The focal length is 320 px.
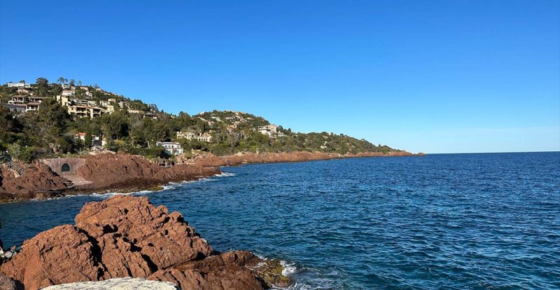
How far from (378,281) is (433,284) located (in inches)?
110

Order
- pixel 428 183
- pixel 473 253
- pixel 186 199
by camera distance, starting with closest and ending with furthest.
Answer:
1. pixel 473 253
2. pixel 186 199
3. pixel 428 183

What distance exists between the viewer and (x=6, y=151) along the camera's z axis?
56844mm

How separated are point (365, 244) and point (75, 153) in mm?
75440

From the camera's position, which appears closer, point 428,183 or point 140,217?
point 140,217

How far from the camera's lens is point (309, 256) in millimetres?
20453

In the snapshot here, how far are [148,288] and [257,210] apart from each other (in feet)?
87.0

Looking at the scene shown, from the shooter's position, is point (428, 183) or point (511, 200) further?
point (428, 183)

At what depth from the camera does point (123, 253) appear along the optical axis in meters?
14.9

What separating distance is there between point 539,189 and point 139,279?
5798 cm

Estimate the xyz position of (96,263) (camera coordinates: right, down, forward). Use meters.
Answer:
(-8.17, 5.25, 14.12)

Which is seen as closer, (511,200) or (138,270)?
(138,270)

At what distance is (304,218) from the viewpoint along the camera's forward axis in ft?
103

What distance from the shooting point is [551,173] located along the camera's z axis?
243ft

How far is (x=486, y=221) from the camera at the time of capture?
95.3ft

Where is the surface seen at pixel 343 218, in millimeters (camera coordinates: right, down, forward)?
(6180, 7204, 30984)

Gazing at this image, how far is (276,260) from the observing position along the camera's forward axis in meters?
19.4

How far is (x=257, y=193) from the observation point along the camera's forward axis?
4938cm

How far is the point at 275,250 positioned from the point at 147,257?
8.49m

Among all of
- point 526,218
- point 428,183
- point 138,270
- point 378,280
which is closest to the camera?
point 138,270

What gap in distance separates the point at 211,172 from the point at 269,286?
65.3m

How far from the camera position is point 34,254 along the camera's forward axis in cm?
1373

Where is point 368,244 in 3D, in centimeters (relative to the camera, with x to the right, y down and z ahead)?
(640, 716, 2297)
